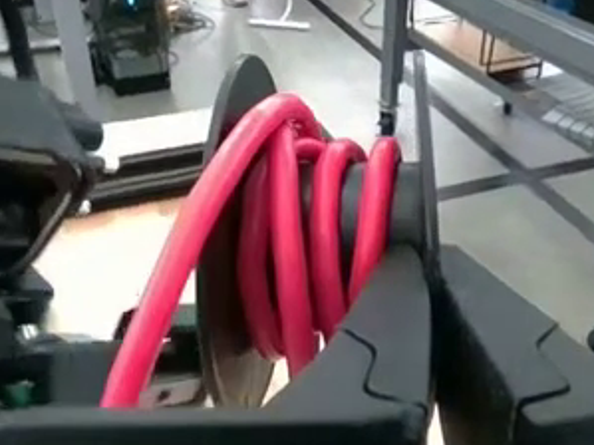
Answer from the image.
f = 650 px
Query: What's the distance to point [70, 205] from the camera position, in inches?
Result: Around 7.3 inches.
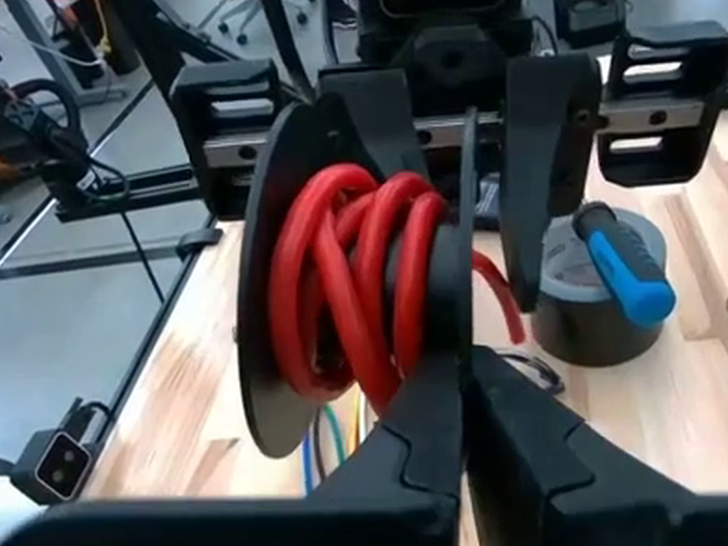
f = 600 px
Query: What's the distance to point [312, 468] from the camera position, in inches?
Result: Around 18.0 inches.
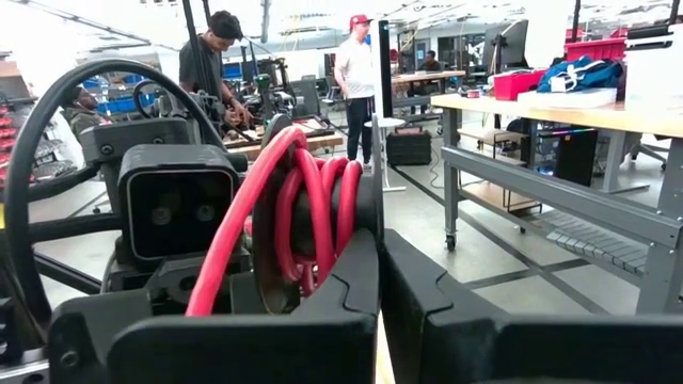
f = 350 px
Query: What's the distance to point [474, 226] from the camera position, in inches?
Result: Around 104.2 inches.
